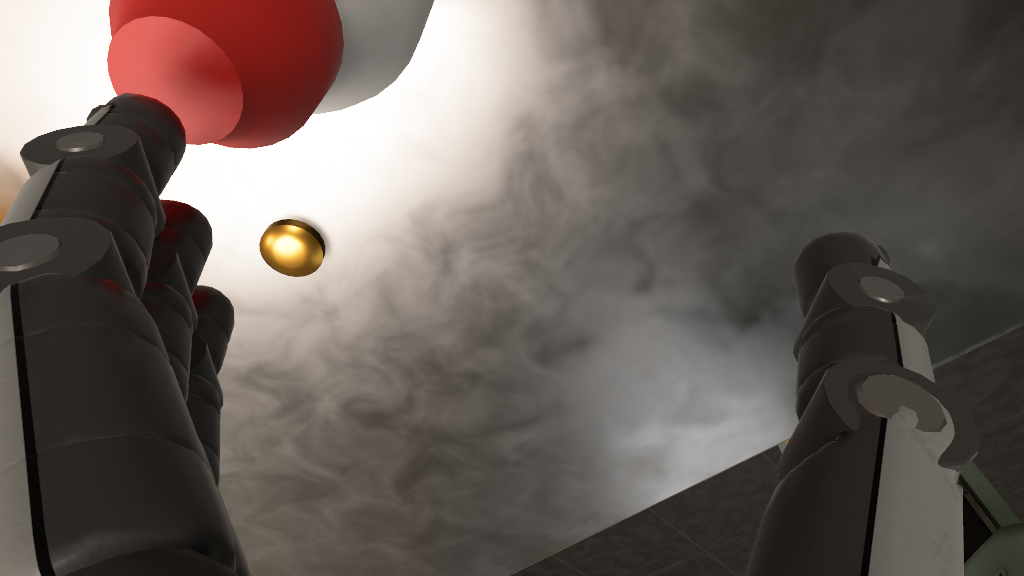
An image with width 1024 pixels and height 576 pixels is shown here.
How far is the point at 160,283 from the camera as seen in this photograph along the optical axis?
106mm

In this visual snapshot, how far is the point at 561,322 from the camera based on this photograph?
47.6 centimetres

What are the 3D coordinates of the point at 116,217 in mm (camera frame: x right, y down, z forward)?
(-54, -10, 81)

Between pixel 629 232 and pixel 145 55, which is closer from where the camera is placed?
pixel 145 55

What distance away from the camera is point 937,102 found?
1.238 ft

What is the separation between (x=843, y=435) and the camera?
84 millimetres

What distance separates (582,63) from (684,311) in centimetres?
21.6

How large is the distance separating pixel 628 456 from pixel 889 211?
1.026ft

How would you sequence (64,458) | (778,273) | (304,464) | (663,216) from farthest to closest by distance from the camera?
1. (304,464)
2. (778,273)
3. (663,216)
4. (64,458)

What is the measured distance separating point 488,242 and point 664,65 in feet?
0.544

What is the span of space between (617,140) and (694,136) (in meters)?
0.050

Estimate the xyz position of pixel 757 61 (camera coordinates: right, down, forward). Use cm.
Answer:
(14.9, -13.8, 35.9)

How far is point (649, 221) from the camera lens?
0.423m

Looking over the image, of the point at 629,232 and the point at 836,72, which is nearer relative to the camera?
the point at 836,72

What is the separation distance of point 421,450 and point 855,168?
43.1 centimetres

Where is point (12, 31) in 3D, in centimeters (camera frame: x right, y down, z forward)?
(-28.4, -14.6, 33.5)

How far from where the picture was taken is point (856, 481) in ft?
0.248

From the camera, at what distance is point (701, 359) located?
0.505 m

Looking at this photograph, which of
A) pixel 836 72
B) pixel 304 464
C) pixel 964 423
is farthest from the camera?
pixel 304 464

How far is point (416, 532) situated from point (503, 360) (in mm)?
273

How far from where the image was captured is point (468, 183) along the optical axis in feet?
1.314

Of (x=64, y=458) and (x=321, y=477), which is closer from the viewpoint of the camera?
(x=64, y=458)

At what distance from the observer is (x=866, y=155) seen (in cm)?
39.8
